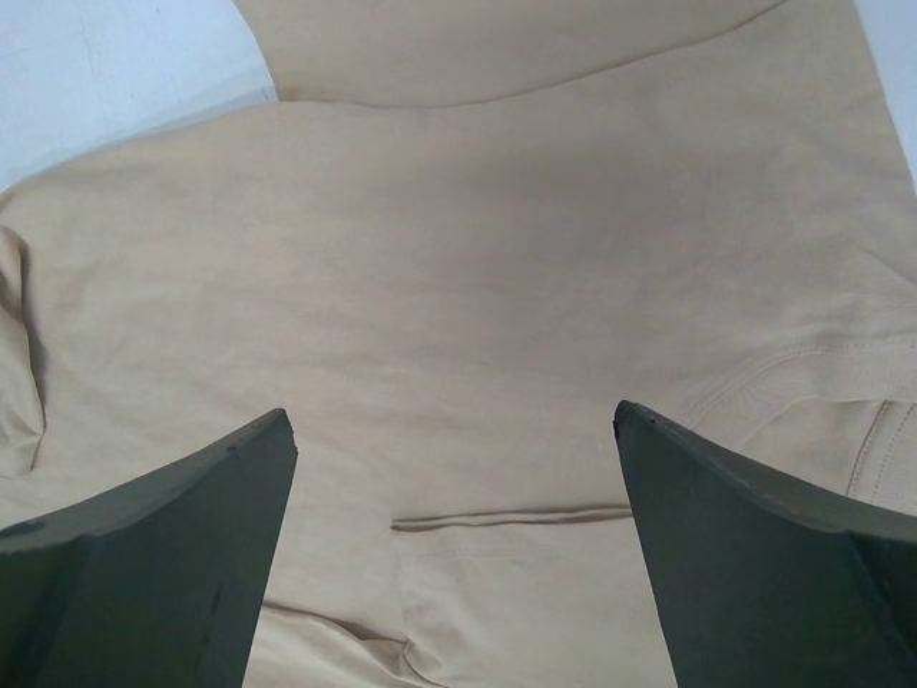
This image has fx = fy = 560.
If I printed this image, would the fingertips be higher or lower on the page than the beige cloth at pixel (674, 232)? lower
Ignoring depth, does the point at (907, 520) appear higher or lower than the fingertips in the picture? lower
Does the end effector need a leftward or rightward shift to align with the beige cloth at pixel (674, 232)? right
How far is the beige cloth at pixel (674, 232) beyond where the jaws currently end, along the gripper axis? about 10.1 cm
